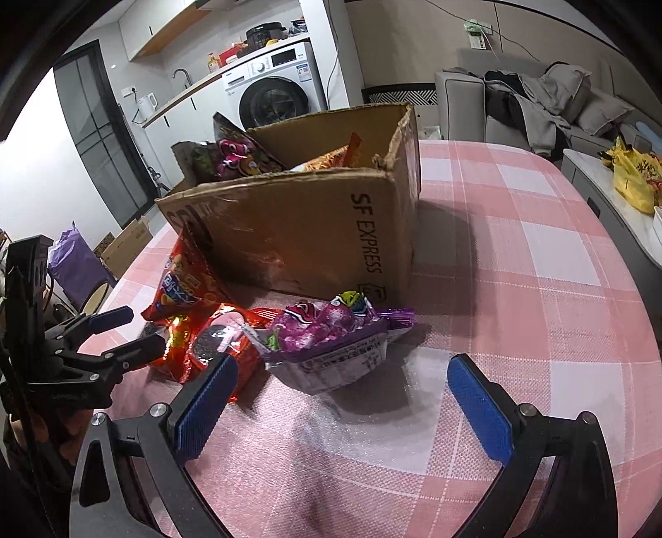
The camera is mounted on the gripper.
What's the distance to point column 274, row 74 from the camera position? I need it in millimeters. Leave out the unit. 1337
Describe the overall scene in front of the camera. An open cardboard box sits on a round table with a pink and white checked cloth, with shiny red and purple snack packets in front of it and more packets inside. Black gripper jaws with blue pads reach in from the bottom, and another black gripper is on the left. Behind the table are a kitchen area with a washing machine and a grey sofa.
What depth does the camera see point column 331, row 149 at? I need it in millimeters. Leave out the unit. 300
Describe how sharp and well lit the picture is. Fairly sharp and evenly lit, with dark corners.
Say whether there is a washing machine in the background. Yes, a white front-loading washing machine is in the background.
Give me the range from the camera to the box located at column 298, row 232. I need it in millimeters. Leave out the unit. 170
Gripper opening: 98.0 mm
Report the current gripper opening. 98.0 mm
